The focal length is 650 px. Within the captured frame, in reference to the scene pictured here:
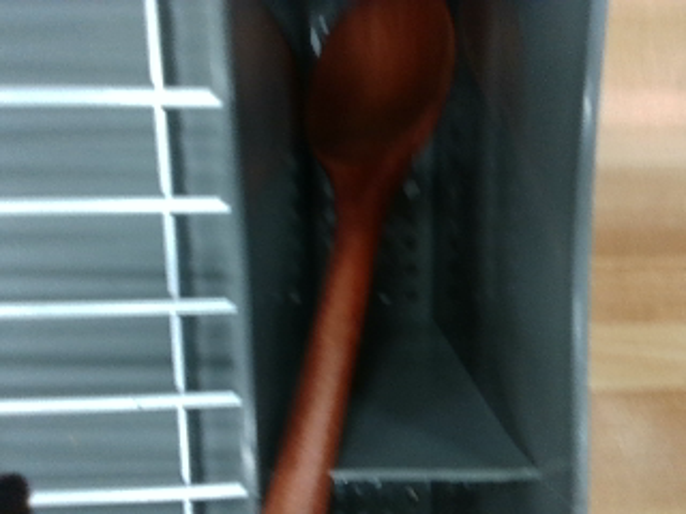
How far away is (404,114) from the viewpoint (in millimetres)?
158

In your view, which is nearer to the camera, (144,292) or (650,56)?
(144,292)

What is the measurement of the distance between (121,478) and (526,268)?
0.575ft

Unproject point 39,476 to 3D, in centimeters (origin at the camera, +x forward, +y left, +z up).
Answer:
(22.8, 10.9, -7.7)

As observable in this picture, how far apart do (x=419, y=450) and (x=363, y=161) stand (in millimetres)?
65

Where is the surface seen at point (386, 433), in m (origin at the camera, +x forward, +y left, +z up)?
(0.130, -0.006, -0.035)

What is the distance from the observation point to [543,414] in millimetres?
114

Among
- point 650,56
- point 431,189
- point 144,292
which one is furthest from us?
point 650,56

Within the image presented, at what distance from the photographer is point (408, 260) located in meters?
0.20

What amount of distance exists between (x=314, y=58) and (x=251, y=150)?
0.09 metres

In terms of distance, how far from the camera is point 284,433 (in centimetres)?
12.8

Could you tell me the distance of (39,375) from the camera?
22.2 cm

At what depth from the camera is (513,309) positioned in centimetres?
12.6

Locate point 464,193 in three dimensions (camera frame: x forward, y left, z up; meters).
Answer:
(0.163, -0.027, 0.015)

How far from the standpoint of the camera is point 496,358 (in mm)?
138

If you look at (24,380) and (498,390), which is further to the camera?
(24,380)

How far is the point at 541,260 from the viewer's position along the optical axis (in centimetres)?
11.0

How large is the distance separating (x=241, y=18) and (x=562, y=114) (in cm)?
5.1

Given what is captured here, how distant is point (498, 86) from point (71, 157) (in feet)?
0.46

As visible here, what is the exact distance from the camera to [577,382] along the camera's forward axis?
10.2 centimetres

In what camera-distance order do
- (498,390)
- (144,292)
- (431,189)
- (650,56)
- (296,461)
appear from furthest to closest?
(650,56), (144,292), (431,189), (498,390), (296,461)

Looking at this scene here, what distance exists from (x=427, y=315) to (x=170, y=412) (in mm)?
96

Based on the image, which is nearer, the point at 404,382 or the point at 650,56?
the point at 404,382
